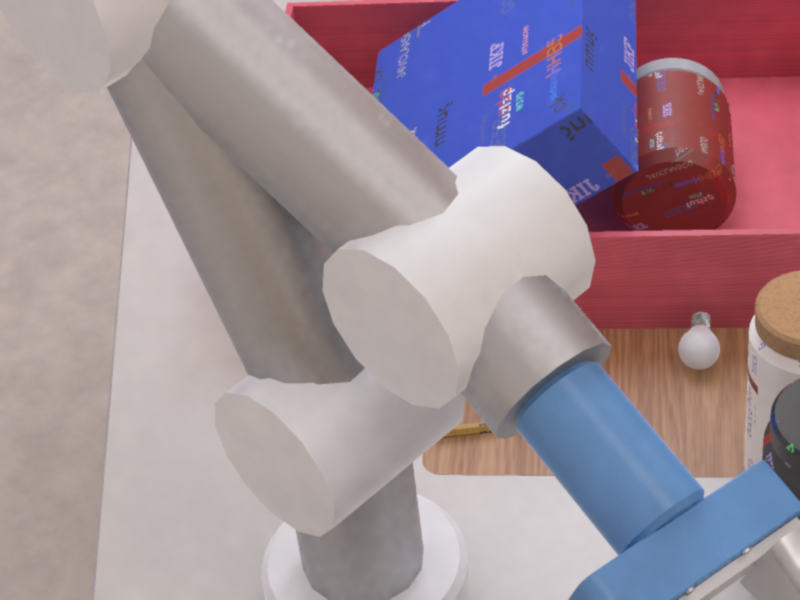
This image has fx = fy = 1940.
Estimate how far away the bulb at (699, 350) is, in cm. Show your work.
Real span: about 2.8 cm
Edges: (691, 324), (705, 368)
Span in the image = sqrt((705 - 691)^2 + (368 - 324)^2) = 46 px
Distance = focal length * real span / span in the image = 1940 * 2.8 / 46 = 118.1 cm
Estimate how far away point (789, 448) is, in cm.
91.9
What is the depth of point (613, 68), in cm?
119.1
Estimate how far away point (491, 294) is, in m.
0.841
